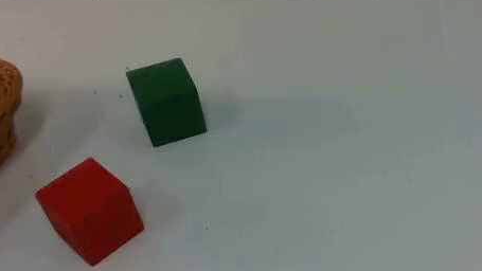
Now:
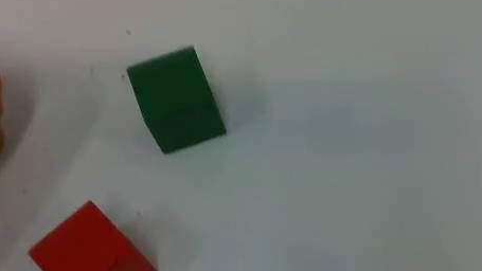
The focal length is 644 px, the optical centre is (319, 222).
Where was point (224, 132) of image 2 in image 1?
[205, 131]
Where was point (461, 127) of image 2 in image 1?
[403, 123]
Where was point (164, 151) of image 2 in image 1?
[155, 145]
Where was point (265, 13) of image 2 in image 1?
[241, 55]
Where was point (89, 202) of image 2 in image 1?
[90, 158]
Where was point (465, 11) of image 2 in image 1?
[403, 50]
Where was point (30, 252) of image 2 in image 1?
[36, 194]
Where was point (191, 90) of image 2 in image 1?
[179, 85]
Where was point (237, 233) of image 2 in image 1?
[216, 200]
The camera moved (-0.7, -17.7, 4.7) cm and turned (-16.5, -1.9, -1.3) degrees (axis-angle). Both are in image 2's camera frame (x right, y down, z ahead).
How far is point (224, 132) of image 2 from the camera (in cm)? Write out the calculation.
In image 1: (205, 131)
Lens distortion: small
With the camera's turn undone = (205, 131) rotated by (16.5, 1.9, 1.3) degrees = (222, -74)
Parallax in y = -74 - 132 = -206 px
Pixels from centre = -74 - 222 = -296 px
Depth = (focal length * move down - pixels from centre * move ahead) / parallax = (644 * (-17.7) - (-296) * 4.7) / (-206) = (-11398.8 - (-1391.2)) / (-206) = -10007.6 / (-206) = 48.6 cm
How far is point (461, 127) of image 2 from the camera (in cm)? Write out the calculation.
In image 1: (403, 123)
Lens distortion: small
With the camera's turn undone = (403, 123) rotated by (16.5, 1.9, 1.3) degrees = (438, -80)
Parallax in y = -80 - 127 = -207 px
Pixels from centre = -80 - 222 = -302 px
Depth = (focal length * move down - pixels from centre * move ahead) / parallax = (644 * (-17.7) - (-302) * 4.7) / (-207) = (-11398.8 - (-1419.4)) / (-207) = -9979.4 / (-207) = 48.2 cm
